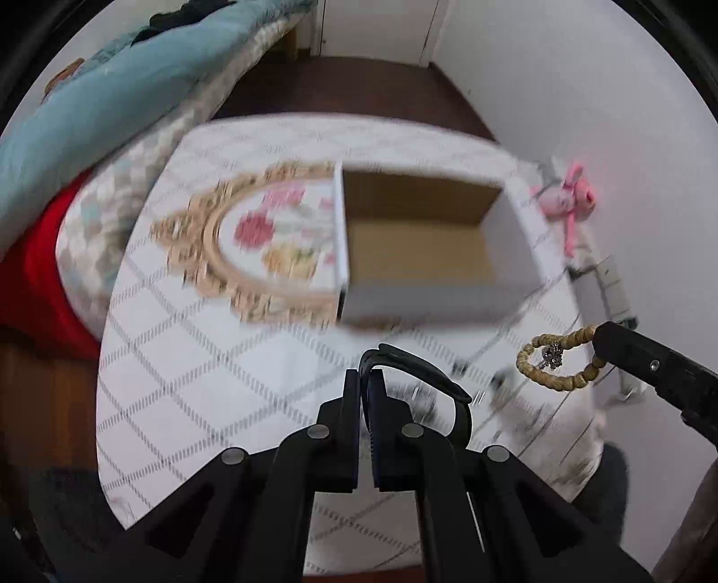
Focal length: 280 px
the box at x=431, y=310 range from camera	241 millimetres
depth reading for the spot at x=499, y=165	373 millimetres
depth offset the spot at x=190, y=187 relative to the table at x=202, y=385	76 millimetres
